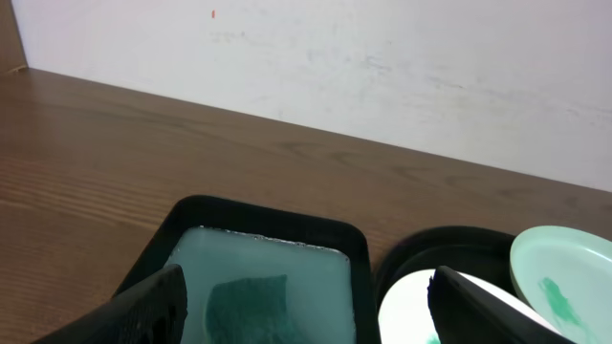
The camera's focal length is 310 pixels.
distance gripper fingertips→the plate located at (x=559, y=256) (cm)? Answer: 43.1 centimeters, roughly.
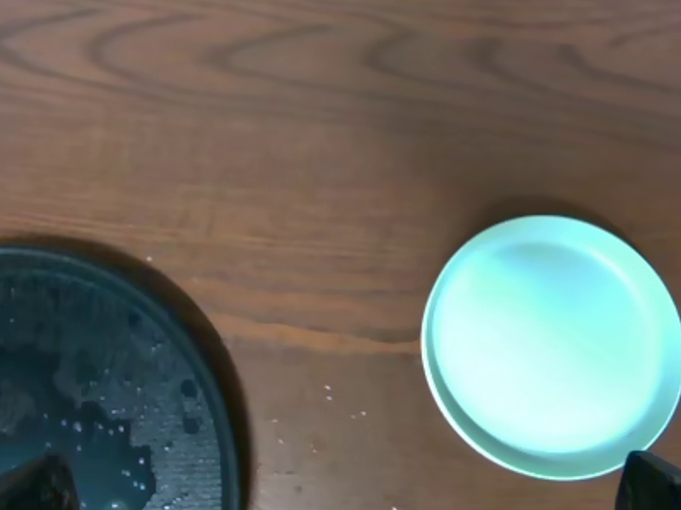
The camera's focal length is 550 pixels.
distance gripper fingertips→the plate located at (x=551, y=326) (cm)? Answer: 35.4 centimeters, roughly.
